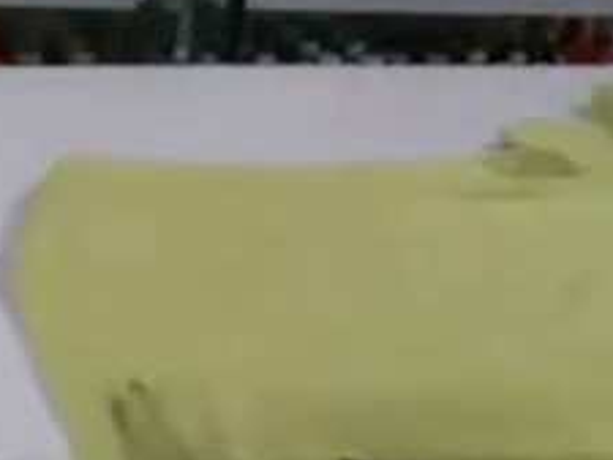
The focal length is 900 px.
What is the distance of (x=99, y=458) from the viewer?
10.06 inches

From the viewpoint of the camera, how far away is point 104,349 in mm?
300

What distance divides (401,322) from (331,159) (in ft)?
0.48

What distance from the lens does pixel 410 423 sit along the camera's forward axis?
0.30 meters

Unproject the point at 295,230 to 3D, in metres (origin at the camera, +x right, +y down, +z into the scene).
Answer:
(-0.006, 0.000, 0.400)

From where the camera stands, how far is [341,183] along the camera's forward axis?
1.464 ft

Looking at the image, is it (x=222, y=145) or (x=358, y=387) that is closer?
(x=358, y=387)

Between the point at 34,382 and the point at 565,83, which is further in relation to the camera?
the point at 565,83

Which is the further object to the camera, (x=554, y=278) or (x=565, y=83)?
(x=565, y=83)

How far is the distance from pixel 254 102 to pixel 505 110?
0.536 feet

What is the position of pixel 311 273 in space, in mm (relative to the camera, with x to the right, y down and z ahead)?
(1, 18, 373)

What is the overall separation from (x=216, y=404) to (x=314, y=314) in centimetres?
7.3

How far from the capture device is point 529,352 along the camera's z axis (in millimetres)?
354

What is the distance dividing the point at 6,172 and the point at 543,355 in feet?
0.78

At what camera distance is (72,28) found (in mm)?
1209

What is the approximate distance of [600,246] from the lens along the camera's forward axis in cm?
44.5

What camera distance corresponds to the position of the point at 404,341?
0.34m
